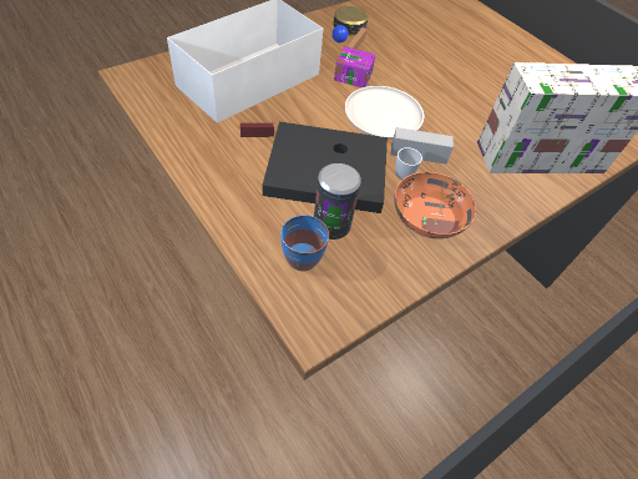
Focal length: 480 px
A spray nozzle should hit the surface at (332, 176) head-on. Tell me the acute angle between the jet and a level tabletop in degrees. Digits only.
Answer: 90
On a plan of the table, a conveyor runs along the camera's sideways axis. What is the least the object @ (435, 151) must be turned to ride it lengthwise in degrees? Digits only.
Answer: 8
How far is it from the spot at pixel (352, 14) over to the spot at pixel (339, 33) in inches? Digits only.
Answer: 4
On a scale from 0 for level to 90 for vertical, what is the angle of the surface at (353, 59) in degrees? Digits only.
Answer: 1
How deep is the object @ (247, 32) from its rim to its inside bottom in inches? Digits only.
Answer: 4
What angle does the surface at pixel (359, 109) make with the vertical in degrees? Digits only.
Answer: 89
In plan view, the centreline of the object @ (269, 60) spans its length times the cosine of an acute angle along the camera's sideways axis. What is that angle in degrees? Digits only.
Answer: 43
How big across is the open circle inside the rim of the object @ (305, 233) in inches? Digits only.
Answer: 3
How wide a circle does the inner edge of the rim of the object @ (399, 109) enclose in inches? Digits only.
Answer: 6
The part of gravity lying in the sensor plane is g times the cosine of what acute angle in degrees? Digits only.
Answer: 53
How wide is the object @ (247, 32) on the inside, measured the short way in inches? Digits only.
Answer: 6
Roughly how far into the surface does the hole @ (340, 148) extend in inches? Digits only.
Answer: 1
